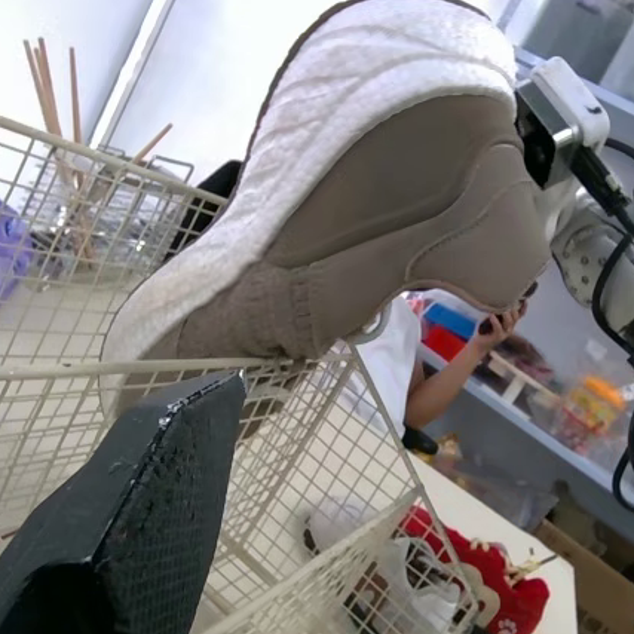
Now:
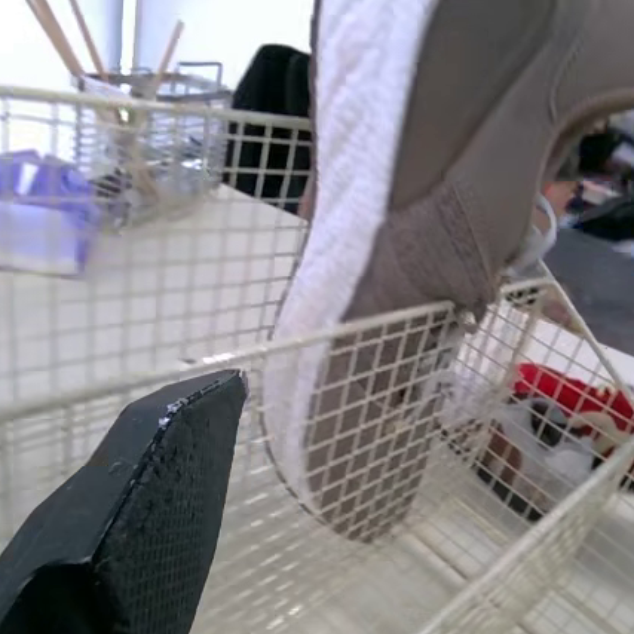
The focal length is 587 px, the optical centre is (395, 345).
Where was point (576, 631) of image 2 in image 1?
out of view
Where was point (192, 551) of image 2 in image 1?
on the gripper
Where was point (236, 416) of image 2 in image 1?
on the gripper
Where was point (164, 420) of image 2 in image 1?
on the gripper
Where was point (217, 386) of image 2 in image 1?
on the gripper
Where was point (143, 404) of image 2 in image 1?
on the gripper
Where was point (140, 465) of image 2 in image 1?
on the gripper
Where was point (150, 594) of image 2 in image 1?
on the gripper
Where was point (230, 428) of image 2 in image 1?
on the gripper
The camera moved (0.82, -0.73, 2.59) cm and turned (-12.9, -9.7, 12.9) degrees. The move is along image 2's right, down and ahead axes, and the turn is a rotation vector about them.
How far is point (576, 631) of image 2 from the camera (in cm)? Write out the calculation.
In image 1: out of view, so can't triangulate
Estimated depth ≈ 32.5 cm
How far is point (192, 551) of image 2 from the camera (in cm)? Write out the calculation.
In image 1: it moves with the camera, so can't triangulate
Estimated depth ≈ 7.8 cm
